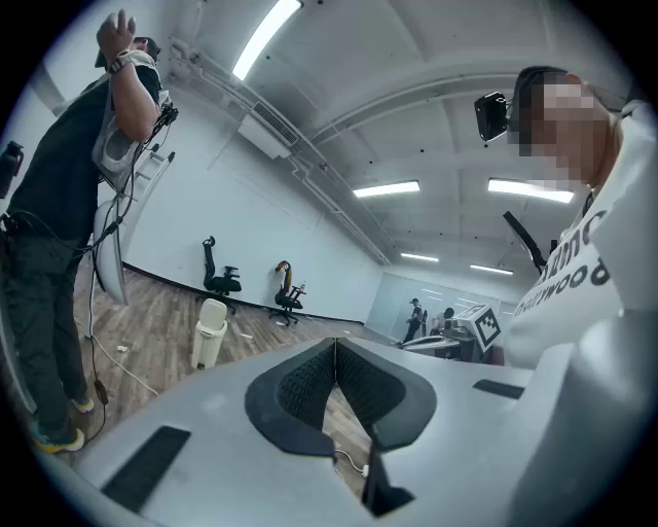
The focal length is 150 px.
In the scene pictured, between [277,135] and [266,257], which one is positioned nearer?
[277,135]

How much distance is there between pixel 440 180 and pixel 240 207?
388.9cm

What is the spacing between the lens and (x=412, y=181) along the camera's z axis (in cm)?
195.1

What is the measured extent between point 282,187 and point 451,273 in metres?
5.674

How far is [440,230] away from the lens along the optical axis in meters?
4.064

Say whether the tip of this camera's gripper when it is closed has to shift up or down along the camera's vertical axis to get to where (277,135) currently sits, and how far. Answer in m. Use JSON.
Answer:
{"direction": "up", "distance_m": 2.123}

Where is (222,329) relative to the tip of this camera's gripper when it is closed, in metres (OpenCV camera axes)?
(-0.863, 0.468, 0.899)

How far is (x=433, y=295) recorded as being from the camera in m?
4.684

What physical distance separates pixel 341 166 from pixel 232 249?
2939 mm

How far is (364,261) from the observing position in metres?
5.613

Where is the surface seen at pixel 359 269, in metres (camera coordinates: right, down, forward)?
(0.951, 0.220, 5.441)

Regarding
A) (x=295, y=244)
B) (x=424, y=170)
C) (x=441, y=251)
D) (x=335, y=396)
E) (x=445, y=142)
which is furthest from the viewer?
(x=441, y=251)

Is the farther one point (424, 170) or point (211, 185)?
point (424, 170)

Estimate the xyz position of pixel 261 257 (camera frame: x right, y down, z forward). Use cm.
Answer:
(-143.4, -10.4, 298.8)

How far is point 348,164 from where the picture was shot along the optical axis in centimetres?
311.9

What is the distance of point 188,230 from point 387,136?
11.947 feet

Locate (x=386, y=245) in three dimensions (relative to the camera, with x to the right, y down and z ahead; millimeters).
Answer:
(2076, -677, 5820)

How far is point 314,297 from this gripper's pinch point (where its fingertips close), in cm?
413.3

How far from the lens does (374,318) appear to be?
5.841 m

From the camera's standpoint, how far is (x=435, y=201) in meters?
3.110

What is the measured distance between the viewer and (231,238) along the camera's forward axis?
8.261ft

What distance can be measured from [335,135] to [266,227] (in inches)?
84.77

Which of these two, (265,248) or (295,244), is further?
(295,244)

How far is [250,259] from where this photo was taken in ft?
9.269

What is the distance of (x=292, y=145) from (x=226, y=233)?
1974 millimetres

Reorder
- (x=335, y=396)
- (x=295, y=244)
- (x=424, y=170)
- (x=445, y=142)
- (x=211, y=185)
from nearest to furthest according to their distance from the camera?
(x=335, y=396) → (x=445, y=142) → (x=211, y=185) → (x=424, y=170) → (x=295, y=244)

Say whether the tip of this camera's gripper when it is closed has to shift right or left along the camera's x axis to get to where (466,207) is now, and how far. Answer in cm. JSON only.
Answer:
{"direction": "right", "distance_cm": 302.0}
